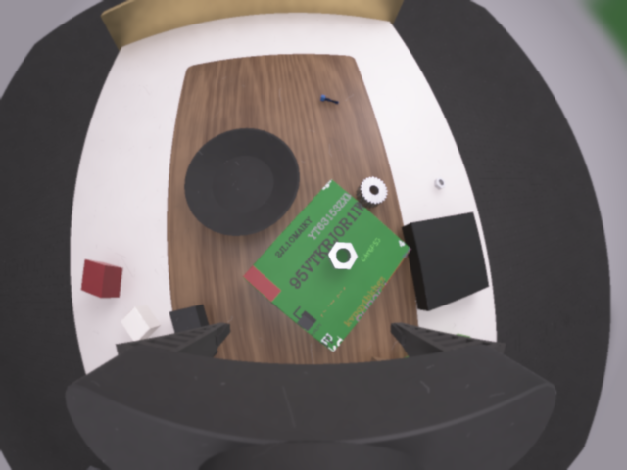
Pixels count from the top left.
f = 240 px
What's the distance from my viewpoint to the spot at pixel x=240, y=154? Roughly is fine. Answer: Approximately 30 cm.
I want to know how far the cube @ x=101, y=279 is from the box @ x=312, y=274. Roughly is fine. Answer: Approximately 25 cm.
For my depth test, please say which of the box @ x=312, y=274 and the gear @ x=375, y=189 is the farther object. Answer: The gear.
